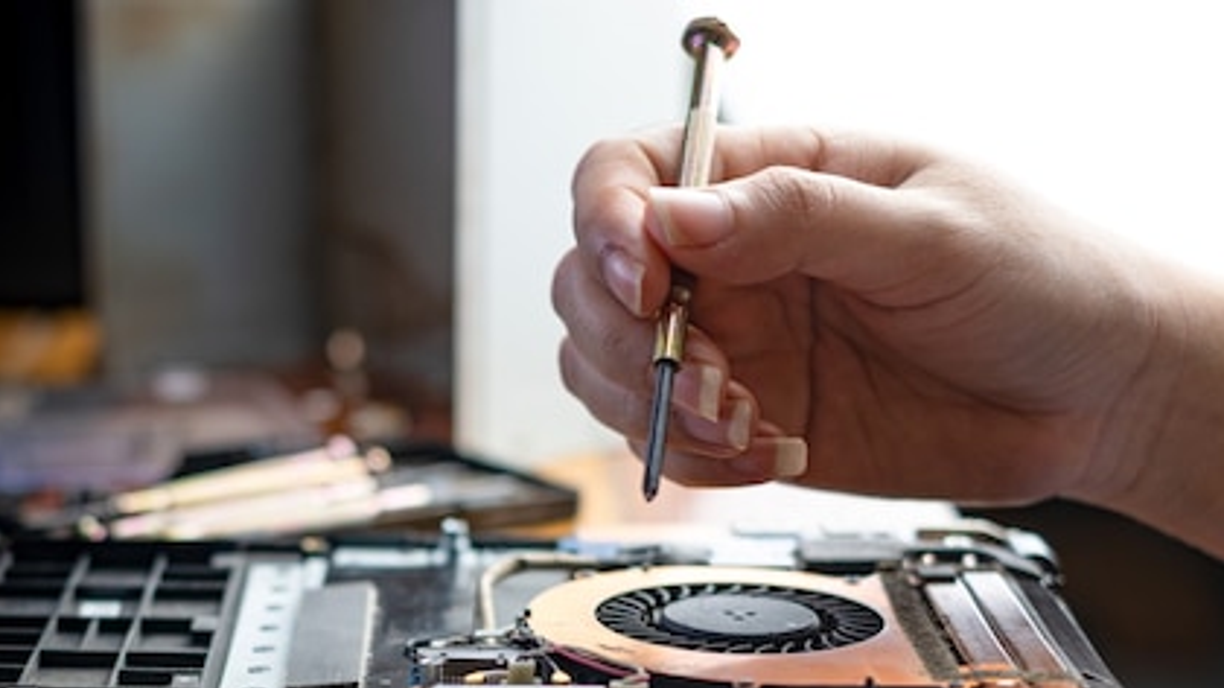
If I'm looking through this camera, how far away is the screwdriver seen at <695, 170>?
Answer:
0.611m
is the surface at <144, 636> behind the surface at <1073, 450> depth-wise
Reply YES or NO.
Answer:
NO
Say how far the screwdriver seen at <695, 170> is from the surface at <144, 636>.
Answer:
0.151m
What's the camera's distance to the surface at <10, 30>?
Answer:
0.835m
